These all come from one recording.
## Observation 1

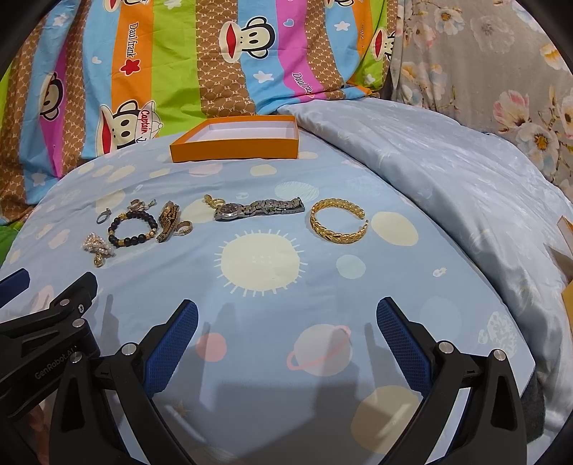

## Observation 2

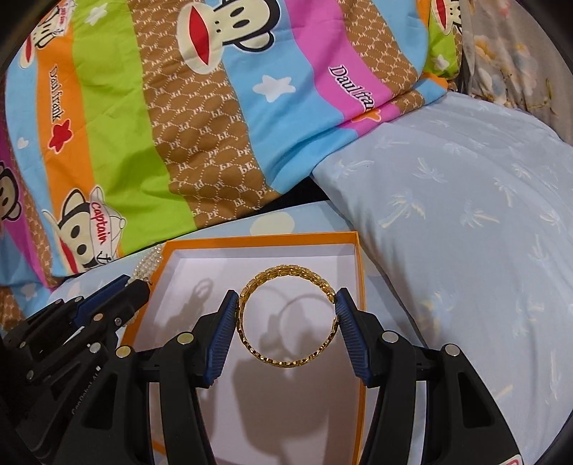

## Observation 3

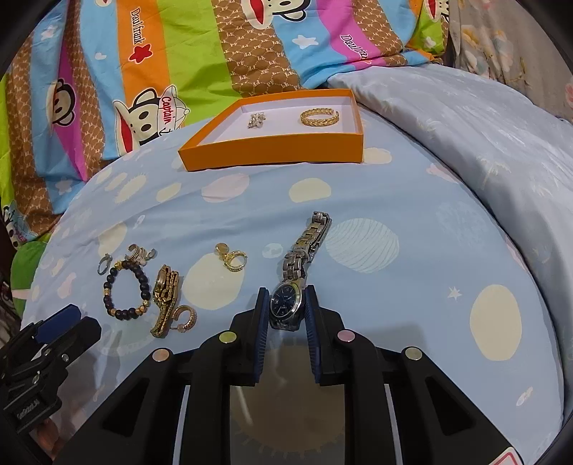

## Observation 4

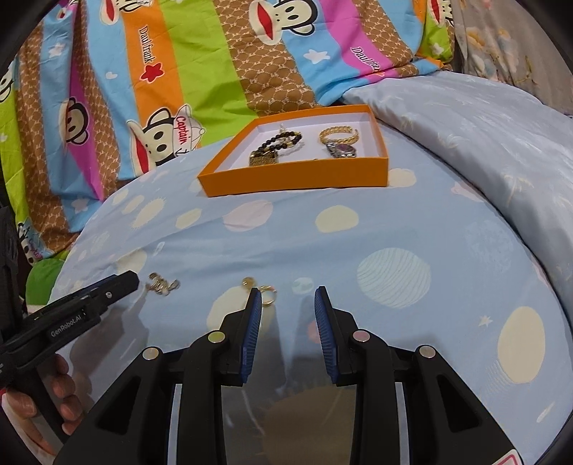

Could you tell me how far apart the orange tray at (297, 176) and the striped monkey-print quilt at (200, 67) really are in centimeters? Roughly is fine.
It comes to 48 cm.

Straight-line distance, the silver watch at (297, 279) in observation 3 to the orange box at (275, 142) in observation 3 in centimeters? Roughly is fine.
roughly 14 cm

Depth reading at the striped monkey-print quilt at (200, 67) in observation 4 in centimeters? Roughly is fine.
I'd estimate 40 cm.

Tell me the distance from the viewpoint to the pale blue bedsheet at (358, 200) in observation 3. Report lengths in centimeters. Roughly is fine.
About 17 cm.

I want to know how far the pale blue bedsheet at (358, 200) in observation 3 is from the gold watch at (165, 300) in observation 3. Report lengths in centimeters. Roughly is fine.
It's about 16 cm.

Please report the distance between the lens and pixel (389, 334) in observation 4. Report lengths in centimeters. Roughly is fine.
Roughly 11 cm from the viewpoint.

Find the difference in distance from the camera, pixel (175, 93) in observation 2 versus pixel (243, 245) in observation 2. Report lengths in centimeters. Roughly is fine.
It's 5 cm farther away.

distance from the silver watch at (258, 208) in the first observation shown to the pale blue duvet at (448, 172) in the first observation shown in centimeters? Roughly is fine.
Approximately 30 cm.

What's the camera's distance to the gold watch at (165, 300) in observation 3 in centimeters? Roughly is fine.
The gold watch at (165, 300) in observation 3 sits about 13 cm away.

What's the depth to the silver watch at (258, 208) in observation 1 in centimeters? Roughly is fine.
Its depth is about 21 cm.

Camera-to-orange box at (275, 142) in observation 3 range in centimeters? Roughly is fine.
Estimated at 20 cm.

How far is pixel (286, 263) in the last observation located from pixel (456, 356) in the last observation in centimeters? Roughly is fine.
Around 13 cm, point to point.

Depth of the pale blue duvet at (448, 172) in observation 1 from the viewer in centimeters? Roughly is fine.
I'd estimate 27 cm.

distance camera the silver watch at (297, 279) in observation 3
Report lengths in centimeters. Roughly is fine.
13 cm, roughly.

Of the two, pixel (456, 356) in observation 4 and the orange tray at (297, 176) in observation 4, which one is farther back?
The orange tray at (297, 176) in observation 4 is deeper.

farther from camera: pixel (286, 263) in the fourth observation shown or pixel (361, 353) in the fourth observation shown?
That would be pixel (286, 263) in the fourth observation shown.

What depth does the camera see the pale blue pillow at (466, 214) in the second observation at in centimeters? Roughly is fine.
Its depth is about 16 cm.

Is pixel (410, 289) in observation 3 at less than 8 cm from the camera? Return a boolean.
False

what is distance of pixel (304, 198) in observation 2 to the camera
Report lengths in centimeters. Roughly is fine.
It's about 30 cm away.

